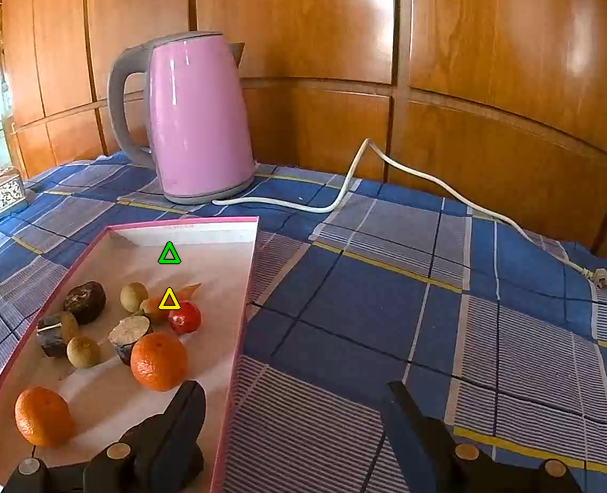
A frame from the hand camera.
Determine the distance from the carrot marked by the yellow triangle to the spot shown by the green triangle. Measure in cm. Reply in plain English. It comes to 9.6 cm.
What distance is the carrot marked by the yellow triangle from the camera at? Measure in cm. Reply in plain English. 24.8 cm from the camera.
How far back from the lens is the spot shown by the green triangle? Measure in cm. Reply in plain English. Roughly 33.0 cm.
